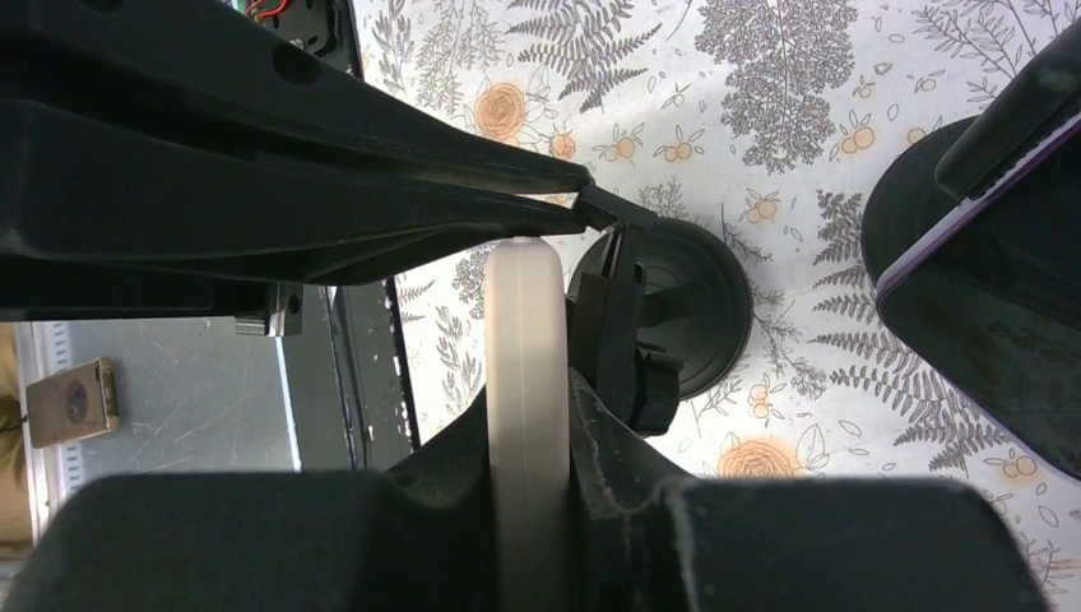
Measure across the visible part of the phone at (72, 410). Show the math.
Actual size ≈ 7.7 cm
Edge pixels: (64, 371), (79, 438)
Size in pixels = √((79 - 64)² + (438 - 371)²) = 69 px
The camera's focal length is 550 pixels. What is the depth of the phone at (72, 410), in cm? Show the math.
Depth = focal length · actual size / size in pixels = 550 · 7.7 / 69 = 61.4 cm
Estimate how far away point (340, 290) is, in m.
0.45
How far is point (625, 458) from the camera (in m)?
0.09
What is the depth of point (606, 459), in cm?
8.5
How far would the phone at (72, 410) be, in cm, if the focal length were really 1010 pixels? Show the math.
Depth = focal length · actual size / size in pixels = 1010 · 7.7 / 69 = 112.7 cm
